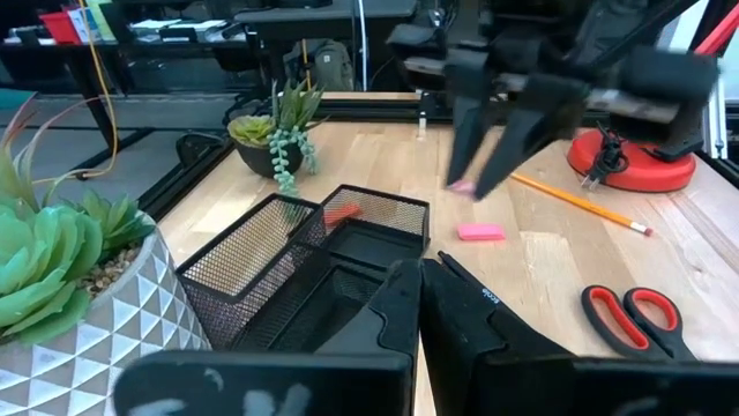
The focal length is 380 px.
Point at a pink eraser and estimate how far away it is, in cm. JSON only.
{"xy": [473, 231], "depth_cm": 40.6}
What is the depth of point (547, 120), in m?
0.224
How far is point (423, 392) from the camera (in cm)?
25.9
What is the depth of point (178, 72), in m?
3.402
